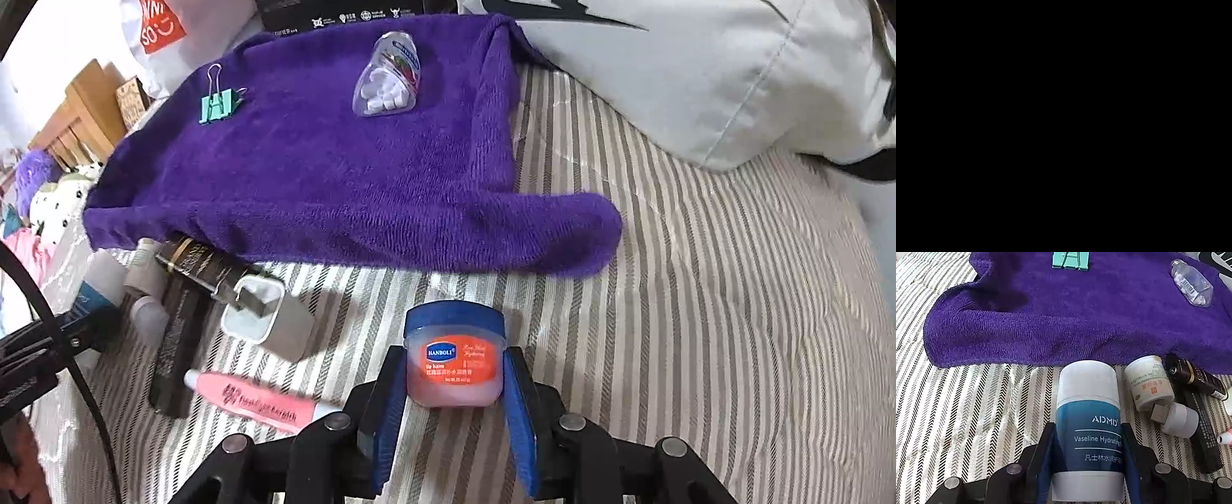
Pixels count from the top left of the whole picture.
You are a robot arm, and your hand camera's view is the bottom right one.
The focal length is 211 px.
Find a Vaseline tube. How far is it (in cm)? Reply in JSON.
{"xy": [1088, 429], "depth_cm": 9.2}
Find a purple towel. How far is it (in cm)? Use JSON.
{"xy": [1090, 309], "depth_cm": 18.9}
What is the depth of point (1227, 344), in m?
0.162
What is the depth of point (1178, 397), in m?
0.161
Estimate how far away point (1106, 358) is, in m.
0.153
